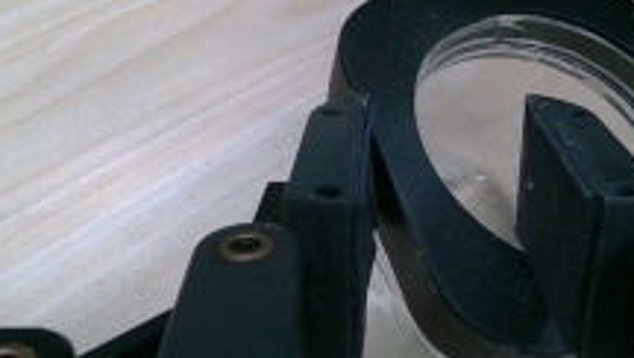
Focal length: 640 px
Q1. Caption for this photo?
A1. Gripper at a black-rimmed clear object

Q2. What's nearer the camera in this picture, the spot at pixel (133,212) or the black collar @ (430,66)?
A2. Looks like the black collar @ (430,66).

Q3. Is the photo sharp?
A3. No, it's somewhat soft and grainy.

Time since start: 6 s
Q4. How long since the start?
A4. 6 s

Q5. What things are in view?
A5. Black gripper parts, a clear round object with a black rim, and a pale wood-grain surface.

